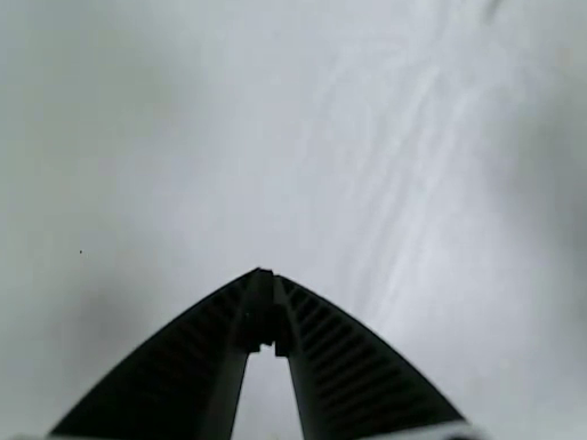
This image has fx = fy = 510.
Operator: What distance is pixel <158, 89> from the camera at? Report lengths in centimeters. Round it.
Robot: 22 cm
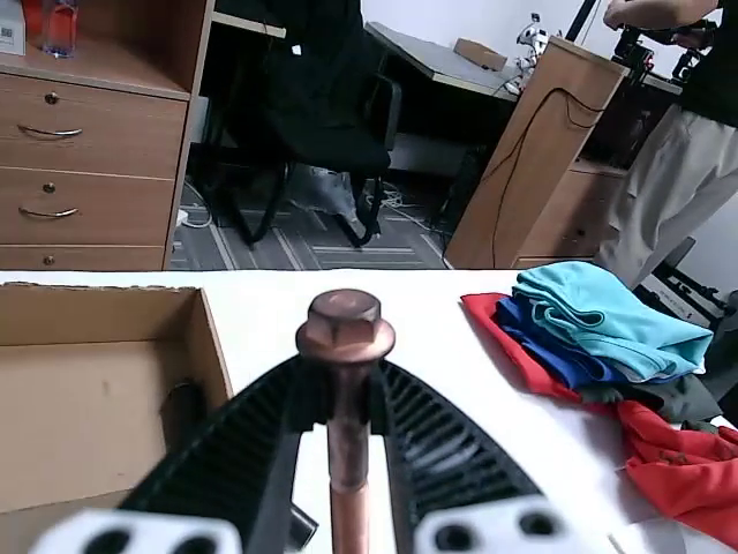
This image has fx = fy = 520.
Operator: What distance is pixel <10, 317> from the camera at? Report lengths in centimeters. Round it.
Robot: 33 cm
